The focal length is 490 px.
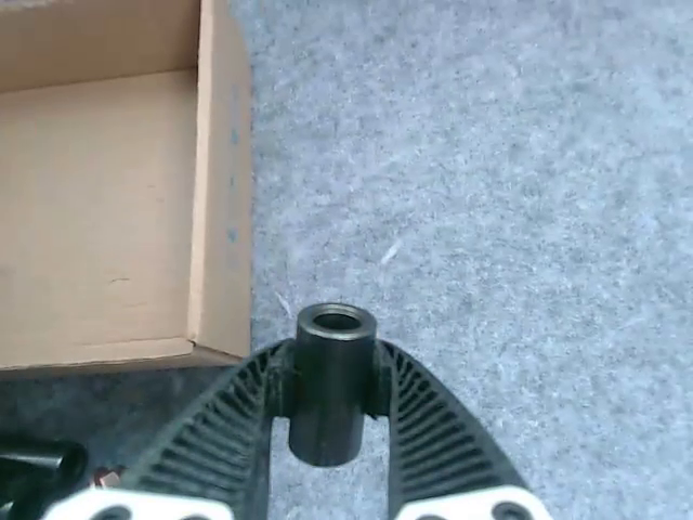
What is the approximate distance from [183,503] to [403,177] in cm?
17.7

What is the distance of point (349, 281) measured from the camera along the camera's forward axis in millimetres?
214

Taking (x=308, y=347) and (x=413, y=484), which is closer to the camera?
(x=413, y=484)

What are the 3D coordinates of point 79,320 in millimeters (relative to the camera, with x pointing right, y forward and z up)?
(-125, 219, -27)

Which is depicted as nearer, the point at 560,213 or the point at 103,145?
the point at 560,213

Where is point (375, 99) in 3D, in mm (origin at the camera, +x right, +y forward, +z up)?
(8, 238, 79)

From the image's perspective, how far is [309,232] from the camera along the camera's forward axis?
22.2 cm

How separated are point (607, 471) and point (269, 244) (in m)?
0.17

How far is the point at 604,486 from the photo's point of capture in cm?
18.3

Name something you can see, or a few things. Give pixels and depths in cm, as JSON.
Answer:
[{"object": "sleeve", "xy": [330, 395], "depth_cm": 11.5}]

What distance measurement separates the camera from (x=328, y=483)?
0.629 feet

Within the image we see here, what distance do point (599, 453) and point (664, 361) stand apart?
45mm

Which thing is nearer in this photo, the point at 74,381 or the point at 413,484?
the point at 413,484

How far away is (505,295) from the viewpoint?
0.21 meters

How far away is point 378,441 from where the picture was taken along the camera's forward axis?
0.638ft

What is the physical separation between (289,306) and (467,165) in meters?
0.10

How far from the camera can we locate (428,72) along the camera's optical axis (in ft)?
0.79

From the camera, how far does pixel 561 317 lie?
20.2 centimetres
